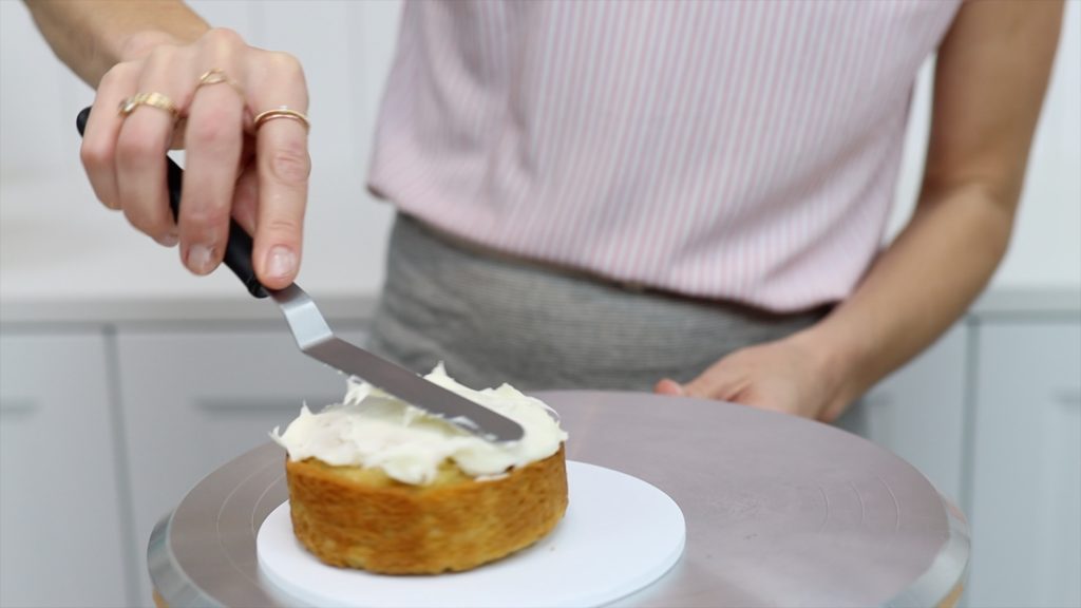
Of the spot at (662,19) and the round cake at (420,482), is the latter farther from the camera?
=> no
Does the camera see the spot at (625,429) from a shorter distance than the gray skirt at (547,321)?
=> yes
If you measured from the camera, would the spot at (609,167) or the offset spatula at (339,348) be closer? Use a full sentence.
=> Comparing how far the spot at (609,167) and the offset spatula at (339,348) are from the camera, the nearer is the offset spatula at (339,348).
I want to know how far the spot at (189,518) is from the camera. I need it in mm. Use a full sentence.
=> The spot at (189,518) appears at a camera distance of 686 mm.
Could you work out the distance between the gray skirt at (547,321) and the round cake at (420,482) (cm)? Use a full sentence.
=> The Euclidean distance from the gray skirt at (547,321) to the round cake at (420,482) measures 32.2 cm.
